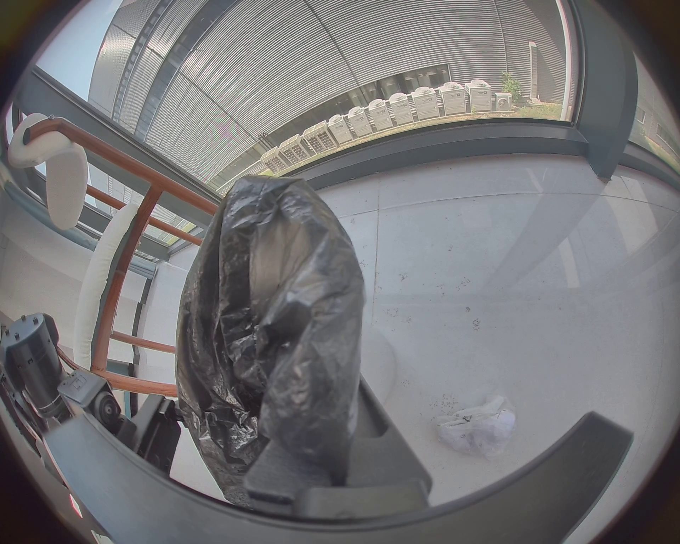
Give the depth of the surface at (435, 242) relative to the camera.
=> 35.5 centimeters
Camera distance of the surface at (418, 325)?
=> 32.0 centimeters
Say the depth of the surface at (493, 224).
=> 30.3 centimeters
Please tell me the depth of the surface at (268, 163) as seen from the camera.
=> 58.3 centimeters
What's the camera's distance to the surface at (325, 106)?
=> 38.9 centimeters
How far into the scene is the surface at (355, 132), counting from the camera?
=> 45.1 centimeters
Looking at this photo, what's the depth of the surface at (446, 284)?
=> 32.0 centimeters
